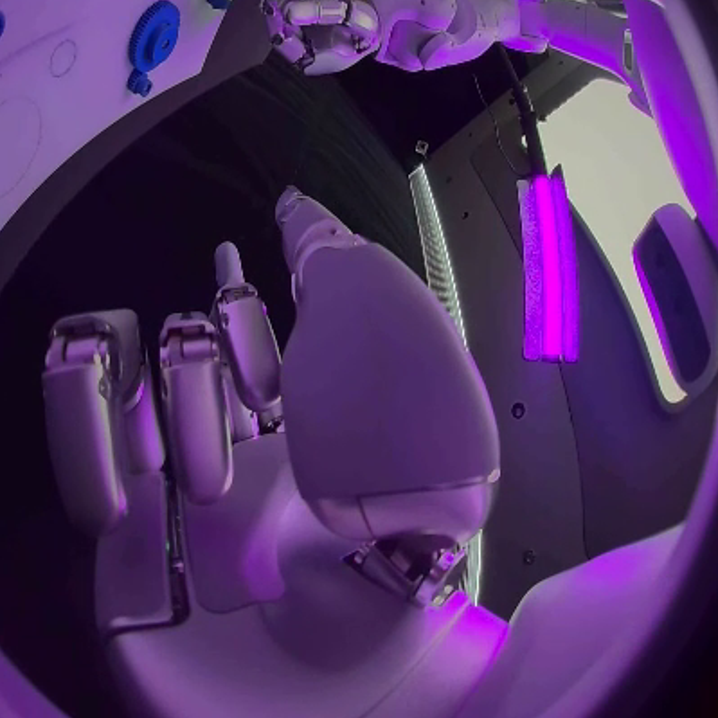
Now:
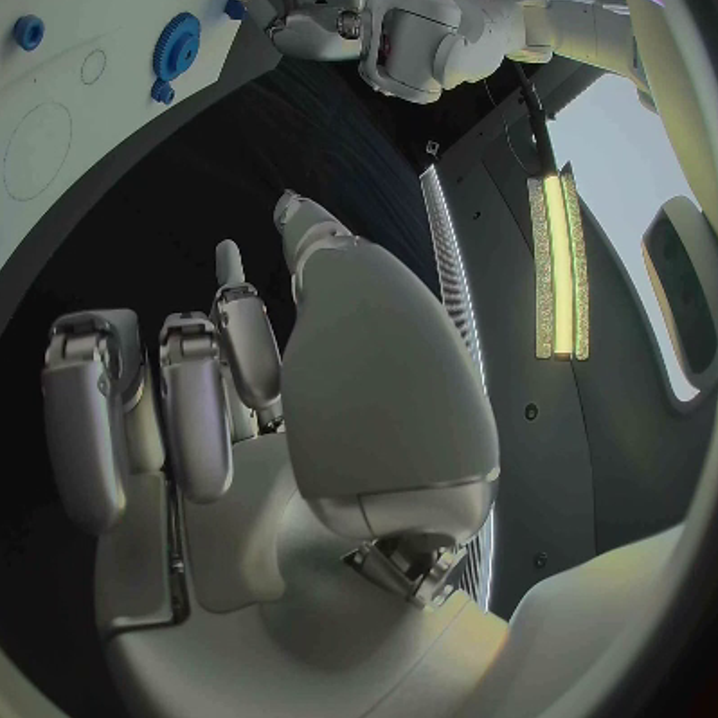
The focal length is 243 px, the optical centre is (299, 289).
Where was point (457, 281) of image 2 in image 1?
[445, 279]
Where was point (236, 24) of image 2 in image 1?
[220, 14]
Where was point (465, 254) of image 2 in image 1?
[453, 253]
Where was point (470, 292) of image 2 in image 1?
[458, 290]
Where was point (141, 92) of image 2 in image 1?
[116, 84]
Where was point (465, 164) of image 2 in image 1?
[454, 164]
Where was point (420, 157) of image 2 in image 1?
[409, 156]
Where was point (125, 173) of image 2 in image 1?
[102, 168]
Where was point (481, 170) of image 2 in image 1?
[470, 170]
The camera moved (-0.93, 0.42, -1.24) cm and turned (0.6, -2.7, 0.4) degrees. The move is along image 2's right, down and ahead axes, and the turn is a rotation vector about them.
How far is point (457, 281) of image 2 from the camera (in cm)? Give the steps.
In image 1: (445, 279)
Lens distortion: too large to triangulate
Depth ≈ 161.1 cm
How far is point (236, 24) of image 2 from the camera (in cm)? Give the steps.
In image 1: (220, 14)
Lens distortion: too large to triangulate
Depth ≈ 25.5 cm
